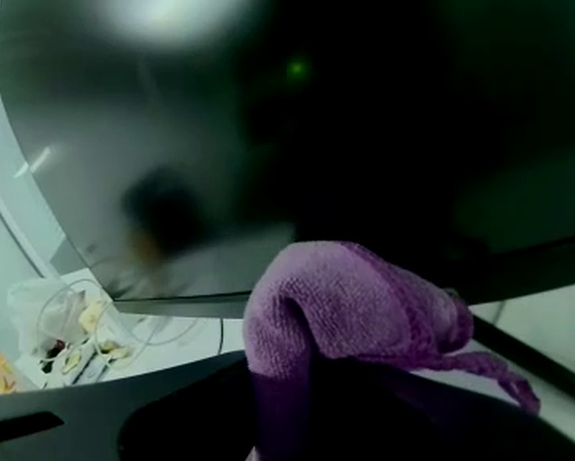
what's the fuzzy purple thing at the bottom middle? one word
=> Cloth
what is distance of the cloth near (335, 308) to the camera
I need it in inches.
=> 3.1
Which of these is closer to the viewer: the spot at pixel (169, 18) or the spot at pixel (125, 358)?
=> spot at pixel (169, 18)
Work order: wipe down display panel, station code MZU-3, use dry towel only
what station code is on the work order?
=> The station code is MZU-3.
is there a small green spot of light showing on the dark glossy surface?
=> Yes, there's a small green spot near the top middle.
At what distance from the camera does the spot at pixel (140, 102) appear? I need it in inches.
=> 3.8
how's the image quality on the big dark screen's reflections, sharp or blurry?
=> Blurry
